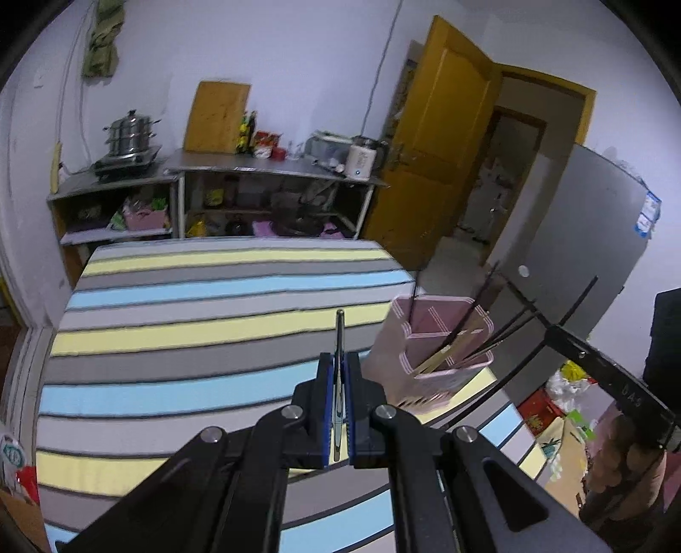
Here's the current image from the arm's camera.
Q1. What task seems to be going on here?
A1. Sorting utensils into a basket

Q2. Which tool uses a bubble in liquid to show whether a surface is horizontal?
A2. A spirit level

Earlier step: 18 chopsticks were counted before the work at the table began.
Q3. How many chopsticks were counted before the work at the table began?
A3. 18 chopsticks were counted.

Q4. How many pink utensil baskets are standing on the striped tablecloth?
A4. There is one pink utensil basket on the tablecloth.

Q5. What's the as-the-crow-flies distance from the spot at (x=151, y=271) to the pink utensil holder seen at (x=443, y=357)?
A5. ~51.3 cm

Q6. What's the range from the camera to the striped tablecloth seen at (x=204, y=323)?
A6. ~36.4 cm

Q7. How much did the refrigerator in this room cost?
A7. The photo can't tell us what the refrigerator cost.

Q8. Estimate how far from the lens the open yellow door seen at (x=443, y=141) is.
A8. ~142.4 cm

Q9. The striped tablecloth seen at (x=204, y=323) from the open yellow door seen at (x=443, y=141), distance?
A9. ~174.2 cm

